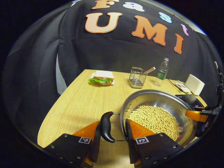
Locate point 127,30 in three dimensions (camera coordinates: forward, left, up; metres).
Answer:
(0.470, -0.132, 0.513)

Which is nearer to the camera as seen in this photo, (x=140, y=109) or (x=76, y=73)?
(x=140, y=109)

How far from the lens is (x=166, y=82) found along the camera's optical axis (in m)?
0.539

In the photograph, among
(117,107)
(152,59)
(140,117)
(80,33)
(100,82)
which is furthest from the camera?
(152,59)

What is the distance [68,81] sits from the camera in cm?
71.4

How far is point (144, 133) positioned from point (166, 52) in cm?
83.6

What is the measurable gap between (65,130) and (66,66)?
0.683 metres

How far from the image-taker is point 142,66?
0.665 meters

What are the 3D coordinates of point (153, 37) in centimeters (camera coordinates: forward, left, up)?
(48.9, -39.1, 49.2)

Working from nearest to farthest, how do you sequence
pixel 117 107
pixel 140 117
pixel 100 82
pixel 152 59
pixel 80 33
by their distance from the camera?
pixel 140 117 < pixel 117 107 < pixel 100 82 < pixel 80 33 < pixel 152 59

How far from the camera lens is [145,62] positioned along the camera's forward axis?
639mm

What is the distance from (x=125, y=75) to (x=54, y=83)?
65.9 cm

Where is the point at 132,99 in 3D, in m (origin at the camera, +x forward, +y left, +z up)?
(0.207, -0.060, -0.050)

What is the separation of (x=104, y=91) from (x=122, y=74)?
0.284 meters

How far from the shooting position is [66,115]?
0.185 meters

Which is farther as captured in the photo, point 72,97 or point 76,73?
point 76,73

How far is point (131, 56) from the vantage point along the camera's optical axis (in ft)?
1.996

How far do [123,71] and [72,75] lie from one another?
52.5 cm

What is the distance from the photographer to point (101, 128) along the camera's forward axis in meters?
0.101

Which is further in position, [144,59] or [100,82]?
[144,59]

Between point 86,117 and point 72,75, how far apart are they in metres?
0.648

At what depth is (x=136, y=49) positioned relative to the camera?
56.8 centimetres

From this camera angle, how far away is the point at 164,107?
0.235 metres
